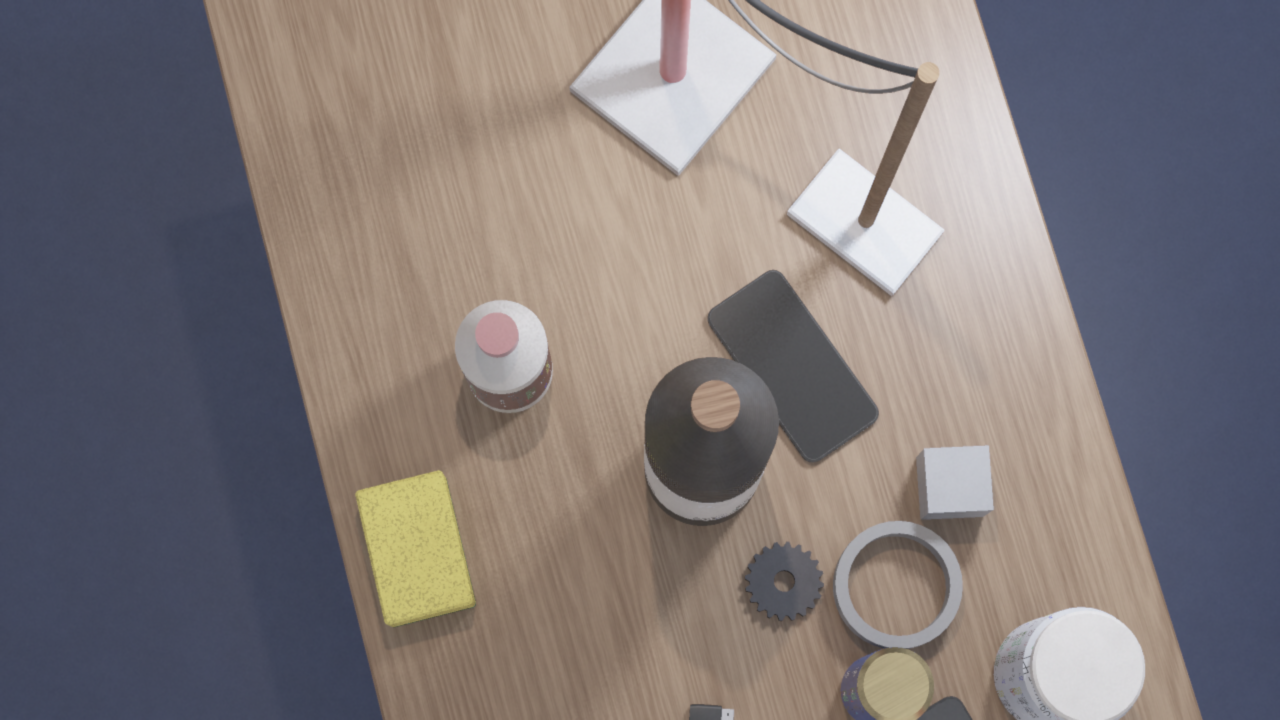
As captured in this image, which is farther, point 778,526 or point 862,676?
point 778,526

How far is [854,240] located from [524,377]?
29.1 cm

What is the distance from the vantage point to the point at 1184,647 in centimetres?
244.1

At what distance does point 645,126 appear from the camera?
66.17 inches

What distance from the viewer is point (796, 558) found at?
162.7cm

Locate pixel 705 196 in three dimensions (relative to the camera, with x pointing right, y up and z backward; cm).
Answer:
(5.1, 12.7, -168.6)

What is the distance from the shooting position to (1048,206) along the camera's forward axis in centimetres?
253.1

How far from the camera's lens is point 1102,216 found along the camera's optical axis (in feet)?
8.298

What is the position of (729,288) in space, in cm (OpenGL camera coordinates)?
(6.9, 5.5, -167.3)

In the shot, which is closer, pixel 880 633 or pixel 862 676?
pixel 862 676

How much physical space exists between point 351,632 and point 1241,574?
1007 millimetres

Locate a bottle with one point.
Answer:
[504, 356]

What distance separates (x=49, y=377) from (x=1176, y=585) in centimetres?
130.7

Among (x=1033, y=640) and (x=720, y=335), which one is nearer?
(x=1033, y=640)

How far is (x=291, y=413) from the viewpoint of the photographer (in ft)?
8.167

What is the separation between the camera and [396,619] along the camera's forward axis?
159.1 centimetres

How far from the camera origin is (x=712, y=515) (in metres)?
1.570

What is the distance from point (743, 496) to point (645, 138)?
31.8 centimetres
